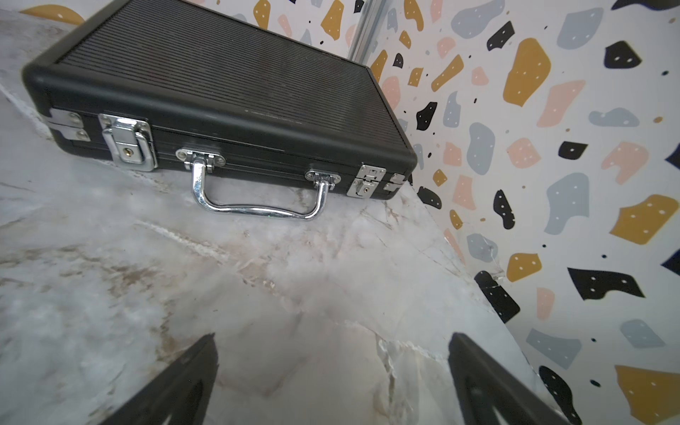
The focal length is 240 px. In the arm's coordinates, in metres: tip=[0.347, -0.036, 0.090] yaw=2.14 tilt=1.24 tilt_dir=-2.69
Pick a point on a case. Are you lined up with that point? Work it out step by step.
Case: at (168, 86)
Spot straight below the gripper: (295, 386)
Offset right in the image ~ -0.128 m
Offset up in the image ~ 0.152 m
Image right, in the arm's axes = (cos(yaw), sin(yaw)) = (cos(2.14), sin(2.14)) = (-0.539, 0.842)
Image up, in the arm's axes = (-sin(yaw), cos(yaw)) = (-0.842, -0.539)
Move = offset right * image right + offset up * image up = -0.128 * (-0.539, 0.842) + 0.152 * (-0.842, -0.539) = (-0.059, -0.190) m
Goal = tip + move = (0.347, -0.036) + (-0.059, -0.190) = (0.288, -0.226) m
Distance to move = sqrt((-0.059)**2 + (-0.190)**2) = 0.199 m
Lined up (within 0.02 m)? 0.199 >= 0.02, so no
